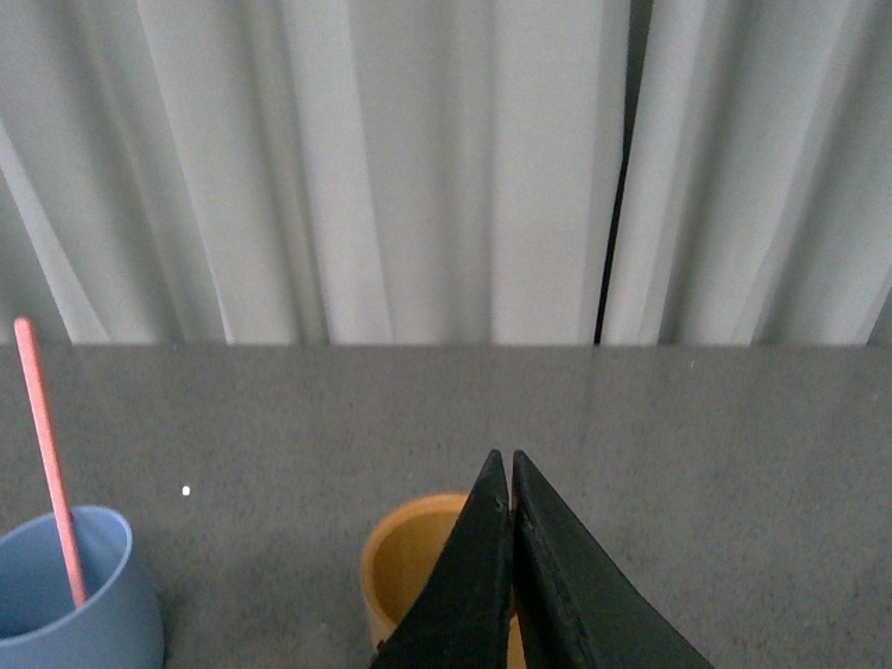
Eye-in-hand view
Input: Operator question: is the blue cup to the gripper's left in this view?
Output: yes
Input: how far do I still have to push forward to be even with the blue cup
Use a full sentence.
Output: The along-axis distance from the fingertips to the blue cup works out to 0.089 meters.
